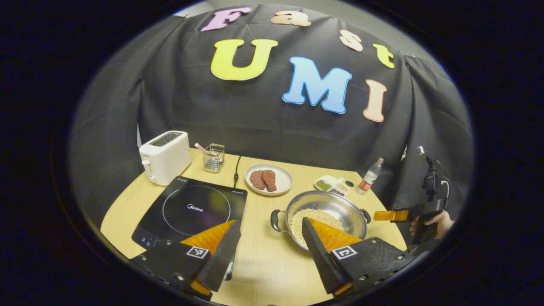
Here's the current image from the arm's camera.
distance camera the spot at (246,201)
I need it in cm. Leave out the unit.
Answer:
46.9
distance camera the black induction cooktop located at (193,208)
I need it in cm. Leave out the unit.
Answer:
32.2
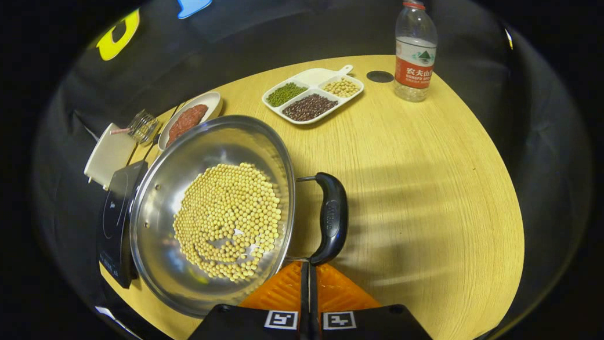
distance camera the bean tray located at (313,94)
I need it in cm. Leave out the unit.
Answer:
30.8
distance camera the spot at (236,103)
I need it in cm. Leave out the unit.
Answer:
40.0
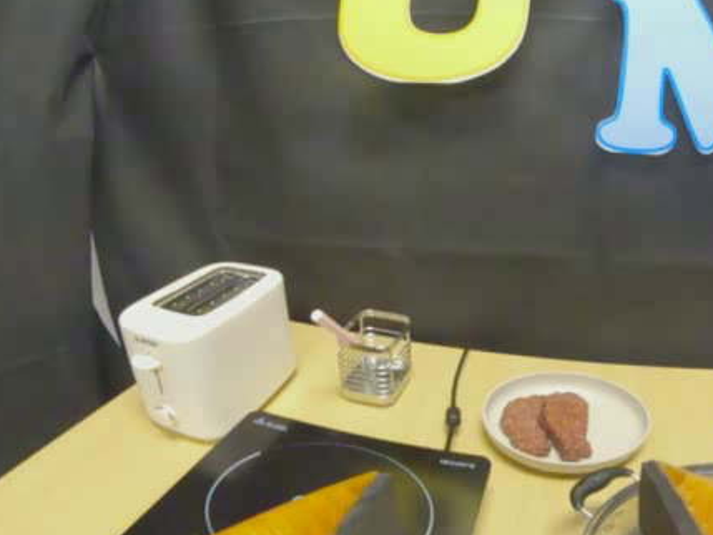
distance camera the spot at (122,7)
I need it in cm. Leave out the unit.
Answer:
92.7
distance camera the spot at (685,117)
I need it in cm. Leave out the unit.
Answer:
65.3
